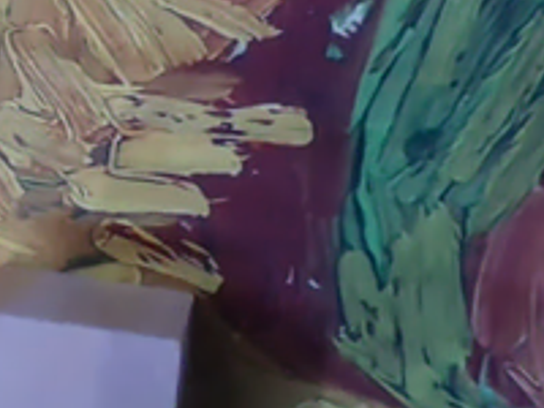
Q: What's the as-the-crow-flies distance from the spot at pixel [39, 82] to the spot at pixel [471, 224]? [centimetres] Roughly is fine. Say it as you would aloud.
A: Thirteen centimetres.
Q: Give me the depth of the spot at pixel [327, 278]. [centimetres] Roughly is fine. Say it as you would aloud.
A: Thirty-six centimetres.
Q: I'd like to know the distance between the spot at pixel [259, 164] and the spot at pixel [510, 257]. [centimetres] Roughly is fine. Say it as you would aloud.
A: Eight centimetres.
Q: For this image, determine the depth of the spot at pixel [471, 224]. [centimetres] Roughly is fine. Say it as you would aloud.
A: Thirty-six centimetres.
